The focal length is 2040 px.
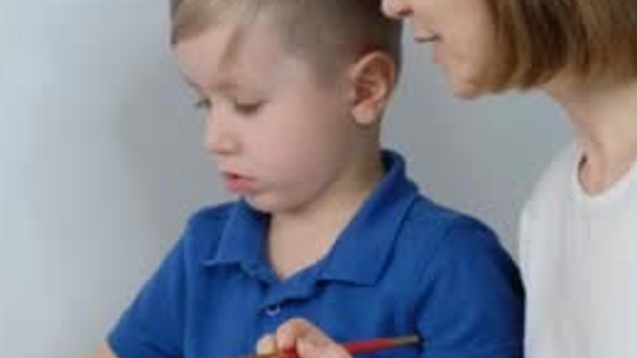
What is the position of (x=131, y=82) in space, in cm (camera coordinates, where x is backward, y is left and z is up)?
(-187, 17, 9)

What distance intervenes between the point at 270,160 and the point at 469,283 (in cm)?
19

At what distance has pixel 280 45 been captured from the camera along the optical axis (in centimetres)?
167

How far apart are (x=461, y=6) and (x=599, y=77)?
101 mm

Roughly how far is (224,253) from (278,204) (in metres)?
0.07

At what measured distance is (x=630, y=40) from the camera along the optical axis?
129cm

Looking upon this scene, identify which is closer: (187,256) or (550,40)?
(550,40)

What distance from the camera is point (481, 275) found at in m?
1.62

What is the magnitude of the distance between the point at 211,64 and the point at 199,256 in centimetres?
19

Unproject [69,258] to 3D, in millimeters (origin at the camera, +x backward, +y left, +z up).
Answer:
(-1843, 225, -72)

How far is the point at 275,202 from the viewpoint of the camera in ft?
5.55

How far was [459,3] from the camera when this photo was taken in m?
1.31

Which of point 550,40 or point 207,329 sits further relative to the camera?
point 207,329

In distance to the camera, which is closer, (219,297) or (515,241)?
(219,297)

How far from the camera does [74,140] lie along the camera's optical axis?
183 centimetres

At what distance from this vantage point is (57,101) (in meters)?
1.81

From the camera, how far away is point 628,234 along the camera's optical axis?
4.37 ft

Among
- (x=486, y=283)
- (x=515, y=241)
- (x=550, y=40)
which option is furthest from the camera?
(x=515, y=241)

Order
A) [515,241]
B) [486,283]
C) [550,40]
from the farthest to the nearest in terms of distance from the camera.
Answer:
[515,241] > [486,283] > [550,40]

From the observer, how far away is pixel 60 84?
181 centimetres

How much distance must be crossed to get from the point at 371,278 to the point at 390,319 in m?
0.04

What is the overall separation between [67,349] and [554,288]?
1.86 ft

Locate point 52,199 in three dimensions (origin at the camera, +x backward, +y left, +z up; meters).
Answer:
(-1.82, 0.24, -0.02)
